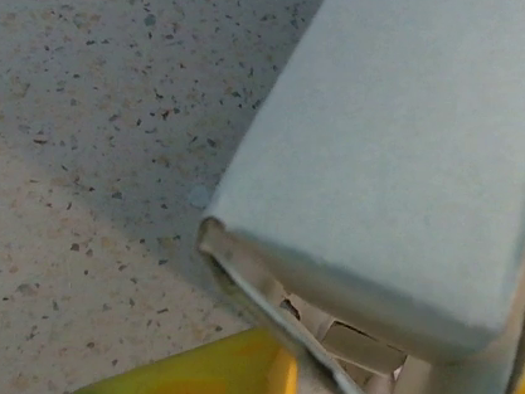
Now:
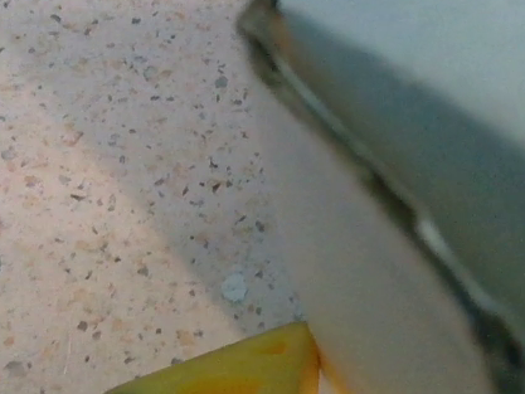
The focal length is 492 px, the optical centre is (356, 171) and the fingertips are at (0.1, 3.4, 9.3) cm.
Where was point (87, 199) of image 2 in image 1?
[50, 142]
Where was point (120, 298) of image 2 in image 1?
[102, 220]
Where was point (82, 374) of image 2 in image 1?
[85, 285]
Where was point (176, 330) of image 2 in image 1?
[157, 237]
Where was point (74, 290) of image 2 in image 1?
[60, 219]
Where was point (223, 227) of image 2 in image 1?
[179, 148]
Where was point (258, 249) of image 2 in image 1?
[214, 162]
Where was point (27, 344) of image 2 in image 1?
[30, 269]
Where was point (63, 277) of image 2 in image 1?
[47, 211]
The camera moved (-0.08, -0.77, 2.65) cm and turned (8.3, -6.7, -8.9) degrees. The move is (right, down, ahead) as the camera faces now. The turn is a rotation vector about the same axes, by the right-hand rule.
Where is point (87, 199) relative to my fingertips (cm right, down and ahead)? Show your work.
Same point in image 1: (50, 142)
Lens distortion: small
Corrected for the turn = (50, 142) rotated by (-8.3, 6.7, 8.9) degrees = (128, 173)
Parallax in x = 128 - 87 = 41 px
Pixels from centre = 128 - 356 = -228 px
Depth = (focal length * move right - pixels from centre * move ahead) / parallax = (492 * (-0.08) - (-228) * 2.65) / 41 = (-39.36 - (-604.2)) / 41 = 564.84 / 41 = 13.8 cm
Right of the camera = (x - centre x) * depth / focal length = (87 - 356) * 13.8 / 492 = -7.5 cm
Down from the camera = (y - centre y) * depth / focal length = (199 - 171) * 13.8 / 492 = 0.8 cm
From the fingertips = (right, down, depth) - fingertips = (-7.5, 0.8, 13.8) - (0.1, 3.4, 9.3) = (-7.6, -2.6, 4.5) cm
Is that point where the fingertips would close? no
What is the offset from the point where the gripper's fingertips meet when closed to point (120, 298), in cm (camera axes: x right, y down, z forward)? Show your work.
Same point in image 1: (102, 220)
Lens distortion: small
Corrected for the turn = (102, 220) rotated by (-8.3, 6.7, 8.9) degrees = (157, 254)
Parallax in y = 254 - 298 = -44 px
Pixels from centre = 254 - 171 = 83 px
Depth = (focal length * move down - pixels from centre * move ahead) / parallax = (492 * (-0.77) - 83 * 2.65) / (-44) = (-378.84 - 219.95) / (-44) = -598.79 / (-44) = 13.6 cm
Right of the camera = (x - centre x) * depth / focal length = (120 - 356) * 13.6 / 492 = -6.5 cm
Down from the camera = (y - centre y) * depth / focal length = (298 - 171) * 13.6 / 492 = 3.5 cm
From the fingertips = (right, down, depth) - fingertips = (-6.5, 3.5, 13.6) - (0.1, 3.4, 9.3) = (-6.6, 0.1, 4.3) cm
Is that point where the fingertips would close? no
